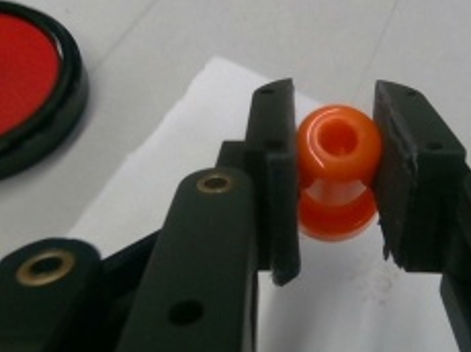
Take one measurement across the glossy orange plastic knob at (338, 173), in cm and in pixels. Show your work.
Physical size: about 3.0 cm
Edges: (338, 107), (338, 240)
Size in pixels = 240 - 107 = 133 px
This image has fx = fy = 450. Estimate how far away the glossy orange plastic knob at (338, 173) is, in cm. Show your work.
Distance from the camera = focal length * physical size / size in pixels = 450 * 3.0 / 133 = 10.2 cm
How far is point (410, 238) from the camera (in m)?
0.082
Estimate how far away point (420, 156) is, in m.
0.077
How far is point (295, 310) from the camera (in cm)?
12.9
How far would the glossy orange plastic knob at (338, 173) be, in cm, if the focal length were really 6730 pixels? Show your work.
Distance from the camera = focal length * physical size / size in pixels = 6730 * 3.0 / 133 = 151.8 cm
